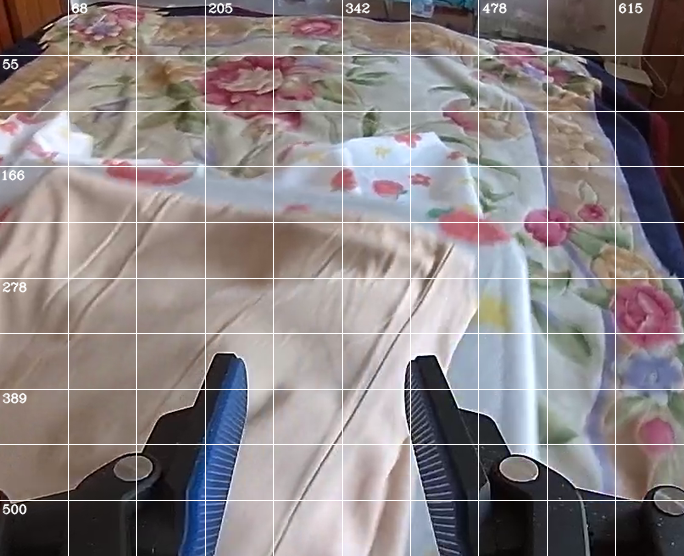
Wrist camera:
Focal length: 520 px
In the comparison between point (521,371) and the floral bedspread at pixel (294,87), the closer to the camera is point (521,371).
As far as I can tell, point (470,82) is 104.6cm from the camera.
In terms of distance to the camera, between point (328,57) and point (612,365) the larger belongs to point (328,57).
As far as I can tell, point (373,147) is 81.4cm from the camera.
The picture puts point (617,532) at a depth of 6.9cm.
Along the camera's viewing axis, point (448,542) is 7.7cm out.
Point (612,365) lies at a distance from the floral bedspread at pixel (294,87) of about 77.0cm.
